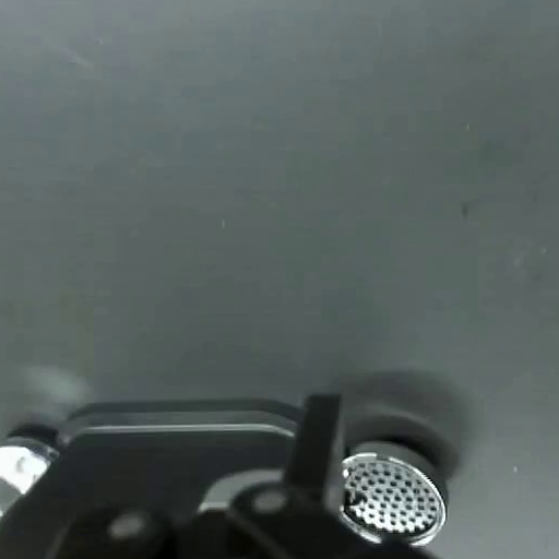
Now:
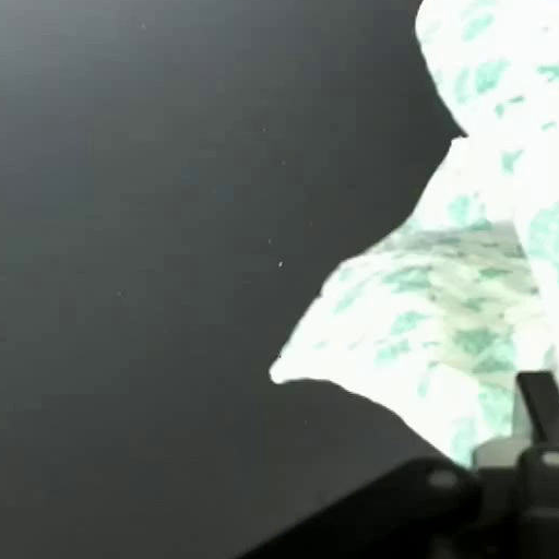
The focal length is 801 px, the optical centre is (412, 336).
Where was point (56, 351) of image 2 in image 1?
[231, 21]
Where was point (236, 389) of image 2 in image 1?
[404, 81]
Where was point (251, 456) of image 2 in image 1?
[403, 160]
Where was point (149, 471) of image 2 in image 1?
[299, 166]
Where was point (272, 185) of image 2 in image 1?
out of view
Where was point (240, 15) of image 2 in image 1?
out of view
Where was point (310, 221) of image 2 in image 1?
out of view
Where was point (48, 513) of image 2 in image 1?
[192, 203]
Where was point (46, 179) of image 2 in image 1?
out of view
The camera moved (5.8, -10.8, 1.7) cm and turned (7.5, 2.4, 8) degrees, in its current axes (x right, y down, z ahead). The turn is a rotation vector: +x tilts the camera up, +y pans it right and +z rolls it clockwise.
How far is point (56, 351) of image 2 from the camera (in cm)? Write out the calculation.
In image 1: (231, 21)
Lens distortion: small
With the camera's turn undone = (231, 21) rotated by (-7.5, -2.4, -8) degrees = (169, 163)
Shift in y = 163 − 351 = -188 px
Pixels from centre = 163 − 336 = -173 px
Depth = (focal length × move down − pixels from centre × move ahead) ÷ shift = (801 × (-10.8) − (-173) × 1.7) ÷ (-188) = (-8650.8 − (-294.1)) ÷ (-188) = -8356.7 ÷ (-188) = 44.5 cm
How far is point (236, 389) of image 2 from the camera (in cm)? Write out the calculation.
In image 1: (404, 81)
Lens distortion: small
With the camera's turn undone = (404, 81) rotated by (-7.5, -2.4, -8) degrees = (344, 197)
Shift in y = 197 − 389 = -192 px
Pixels from centre = 197 − 336 = -139 px
Depth = (focal length × move down − pixels from centre × move ahead) ÷ shift = (801 × (-10.8) − (-139) × 1.7) ÷ (-192) = (-8650.8 − (-236.3)) ÷ (-192) = -8414.5 ÷ (-192) = 43.8 cm
